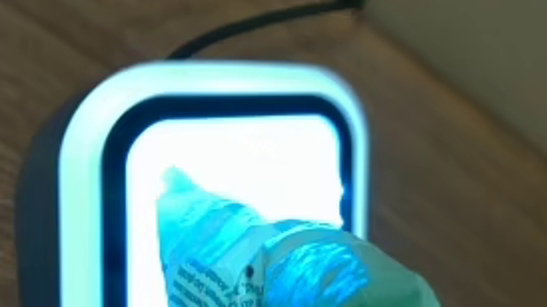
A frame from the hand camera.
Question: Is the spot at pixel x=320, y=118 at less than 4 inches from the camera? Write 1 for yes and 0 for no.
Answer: 0

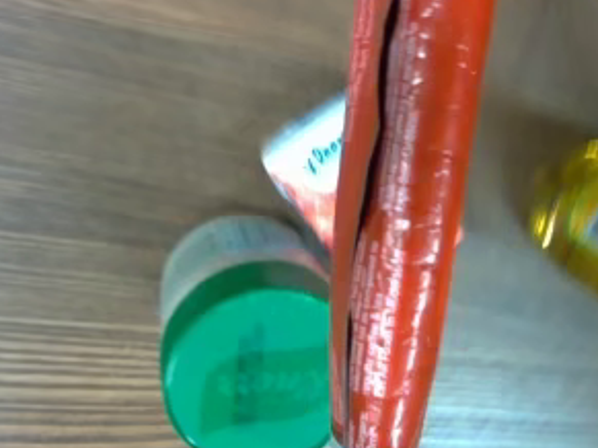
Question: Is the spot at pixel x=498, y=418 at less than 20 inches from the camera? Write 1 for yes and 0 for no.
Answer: 1

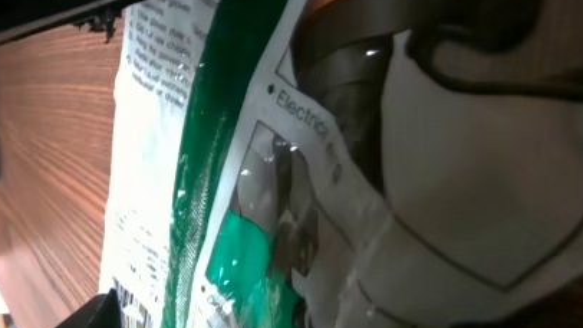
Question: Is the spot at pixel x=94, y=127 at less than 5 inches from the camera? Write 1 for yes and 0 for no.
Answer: 0

